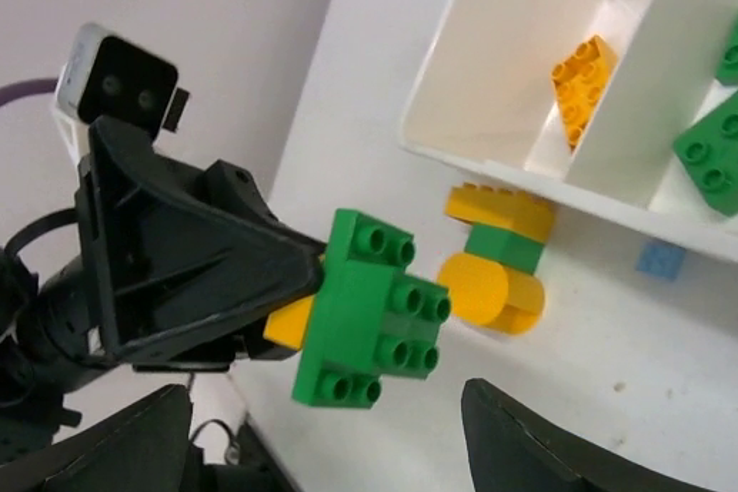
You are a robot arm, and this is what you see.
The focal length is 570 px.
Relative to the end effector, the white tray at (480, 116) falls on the right.
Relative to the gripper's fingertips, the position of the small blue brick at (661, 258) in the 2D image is higher.
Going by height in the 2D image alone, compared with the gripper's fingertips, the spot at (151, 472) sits lower.
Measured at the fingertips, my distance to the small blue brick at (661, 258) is 19.4 cm.
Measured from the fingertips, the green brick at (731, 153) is 20.1 cm away.
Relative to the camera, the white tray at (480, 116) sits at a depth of 32.9 cm.
